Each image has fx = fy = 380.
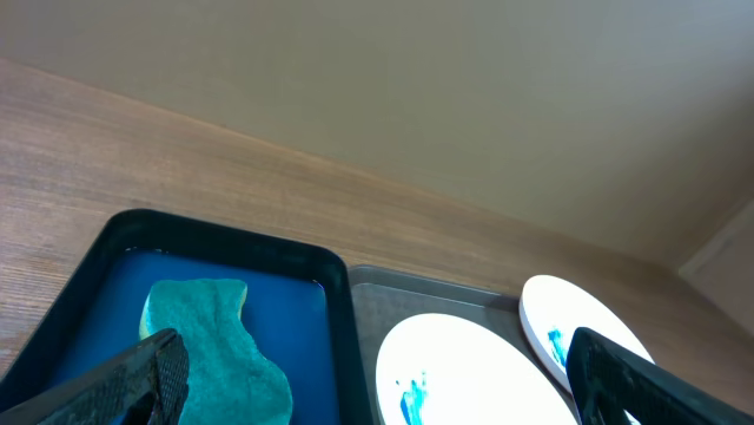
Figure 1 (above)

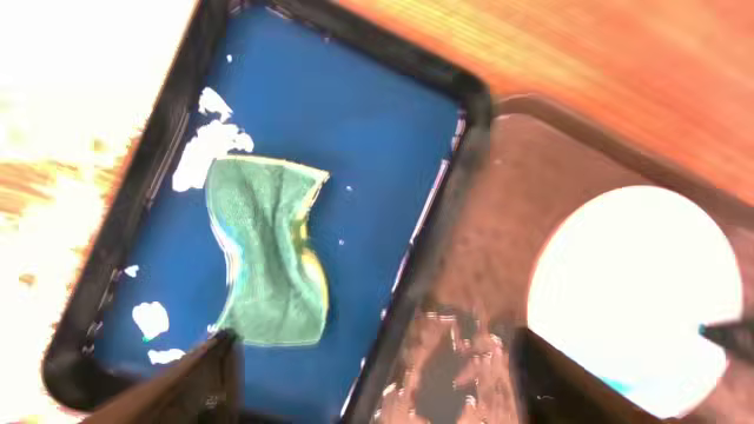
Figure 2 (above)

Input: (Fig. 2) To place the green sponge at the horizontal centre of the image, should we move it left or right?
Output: right
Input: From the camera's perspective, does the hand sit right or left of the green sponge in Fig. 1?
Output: right
